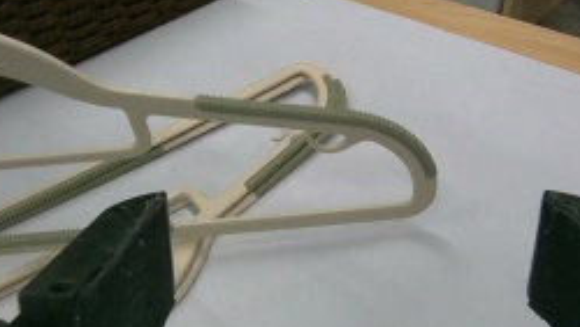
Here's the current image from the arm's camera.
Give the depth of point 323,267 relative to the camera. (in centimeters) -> Around 25.5 cm.
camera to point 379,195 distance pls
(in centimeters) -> I'd say 29.0 cm.
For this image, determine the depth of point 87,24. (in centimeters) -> I'd say 42.4 cm.
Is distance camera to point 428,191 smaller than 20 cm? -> No.
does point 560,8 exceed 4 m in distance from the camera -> No.
